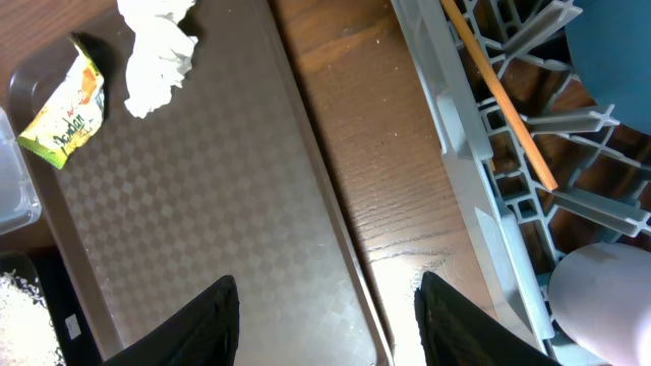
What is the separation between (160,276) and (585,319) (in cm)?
34.5

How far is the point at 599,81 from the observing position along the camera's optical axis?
0.152 meters

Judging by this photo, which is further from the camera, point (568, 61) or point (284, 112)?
point (284, 112)

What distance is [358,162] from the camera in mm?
270

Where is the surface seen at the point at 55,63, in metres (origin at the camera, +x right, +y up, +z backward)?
(-0.265, 0.117, -0.325)

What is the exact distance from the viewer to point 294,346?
0.996ft

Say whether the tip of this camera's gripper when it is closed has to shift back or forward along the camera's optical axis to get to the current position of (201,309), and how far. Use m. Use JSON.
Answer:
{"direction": "back", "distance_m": 0.023}

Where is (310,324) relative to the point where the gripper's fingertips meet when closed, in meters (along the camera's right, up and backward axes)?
(-0.010, -0.094, -0.202)

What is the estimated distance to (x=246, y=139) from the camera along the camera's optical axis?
0.949ft

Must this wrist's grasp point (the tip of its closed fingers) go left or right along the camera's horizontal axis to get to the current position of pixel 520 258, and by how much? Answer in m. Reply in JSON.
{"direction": "right", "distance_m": 0.095}

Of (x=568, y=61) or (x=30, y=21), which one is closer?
(x=568, y=61)

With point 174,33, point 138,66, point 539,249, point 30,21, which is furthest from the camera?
point 30,21

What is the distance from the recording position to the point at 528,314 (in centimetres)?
16.4

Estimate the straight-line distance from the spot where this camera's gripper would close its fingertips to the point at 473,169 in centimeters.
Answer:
11.4

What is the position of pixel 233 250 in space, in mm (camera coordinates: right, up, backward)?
(-83, -64, -306)

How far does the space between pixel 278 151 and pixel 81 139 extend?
0.208 m

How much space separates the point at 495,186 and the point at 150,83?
0.285 metres

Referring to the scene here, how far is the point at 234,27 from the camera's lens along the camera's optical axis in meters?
0.278

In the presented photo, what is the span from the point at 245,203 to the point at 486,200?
201 millimetres

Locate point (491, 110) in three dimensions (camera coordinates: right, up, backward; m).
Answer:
(0.116, 0.049, -0.224)

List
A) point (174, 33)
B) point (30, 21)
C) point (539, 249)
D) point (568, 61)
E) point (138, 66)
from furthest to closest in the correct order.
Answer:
point (30, 21), point (138, 66), point (174, 33), point (539, 249), point (568, 61)

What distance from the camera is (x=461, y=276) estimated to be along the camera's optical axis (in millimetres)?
261

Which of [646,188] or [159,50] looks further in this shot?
[159,50]

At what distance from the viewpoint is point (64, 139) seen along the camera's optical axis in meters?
0.327

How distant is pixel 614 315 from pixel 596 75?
0.392 ft

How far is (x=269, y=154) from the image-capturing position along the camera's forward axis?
28.6 cm

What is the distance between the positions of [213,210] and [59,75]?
210 mm
